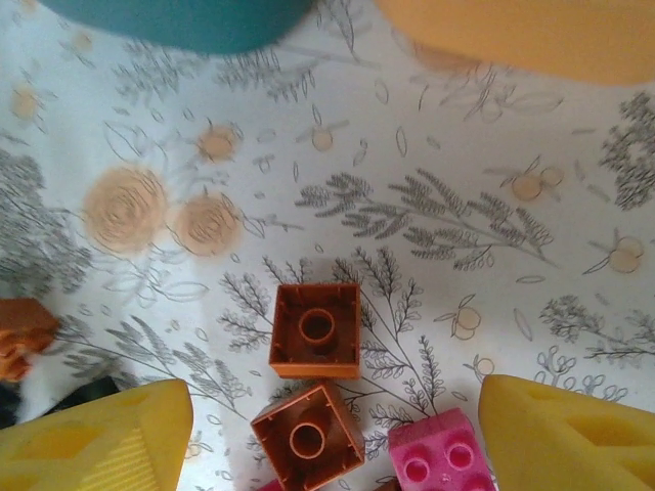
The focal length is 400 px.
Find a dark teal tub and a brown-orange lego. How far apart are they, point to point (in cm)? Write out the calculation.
Dark teal tub: at (203, 26), depth: about 15.2 cm
Brown-orange lego: at (314, 345), depth: about 14.5 cm
Gap across the image: about 12.8 cm
Depth gap = 15.2 - 14.5 = 0.7 cm
Distance = sqrt(gap across the image^2 + depth gap^2) = sqrt(12.8^2 + 0.7^2) = 12.8 cm
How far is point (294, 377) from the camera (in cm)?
16.0
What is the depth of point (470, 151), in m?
0.171
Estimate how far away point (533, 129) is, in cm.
16.8
